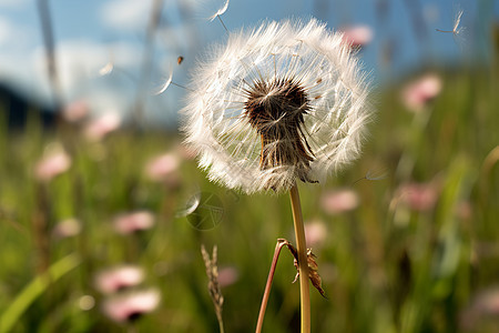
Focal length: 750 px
Which is further into the scene, the brown center of seed head or the pink flower at (131, 305)? the pink flower
What is the true 3D distance from the point at (431, 253) to the brown center of seed head at (281, 124), in cm? around 22.8cm
Camera-to-point at (207, 89) range, in cm? around 20.8cm
Roughly how much farther back than the point at (294, 93) is the point at (431, 253), in cm? around 19.6cm
From this vantage point, how far off is the point at (386, 241), in cm? around 43.4cm
